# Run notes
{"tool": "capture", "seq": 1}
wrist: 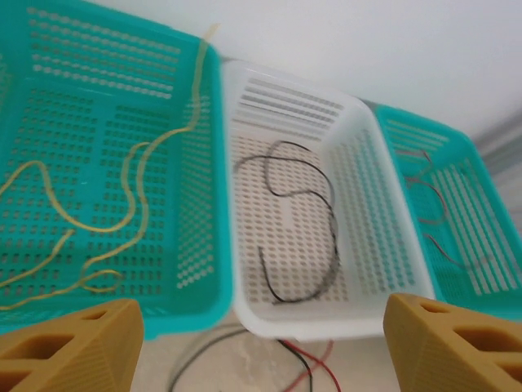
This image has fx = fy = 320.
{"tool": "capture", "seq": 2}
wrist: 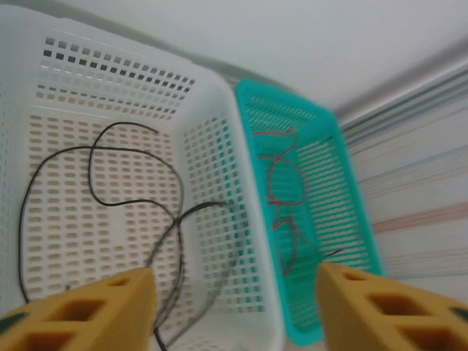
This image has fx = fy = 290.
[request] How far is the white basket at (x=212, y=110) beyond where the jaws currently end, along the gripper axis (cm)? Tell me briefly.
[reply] Approx. 31.3 cm.
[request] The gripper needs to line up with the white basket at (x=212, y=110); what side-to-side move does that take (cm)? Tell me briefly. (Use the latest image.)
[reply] 2.8 cm left to line up with the white basket at (x=212, y=110).
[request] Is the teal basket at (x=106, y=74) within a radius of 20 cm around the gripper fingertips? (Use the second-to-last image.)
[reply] no
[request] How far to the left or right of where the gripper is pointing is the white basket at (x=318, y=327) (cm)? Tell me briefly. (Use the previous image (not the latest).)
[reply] Approximately 5.5 cm right.
